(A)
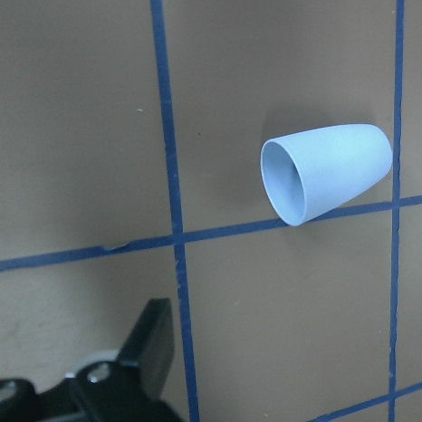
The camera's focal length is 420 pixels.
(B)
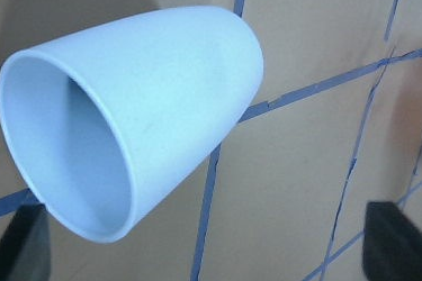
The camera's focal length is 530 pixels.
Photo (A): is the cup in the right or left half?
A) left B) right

B) right

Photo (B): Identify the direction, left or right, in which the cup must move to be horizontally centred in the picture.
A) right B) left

A) right

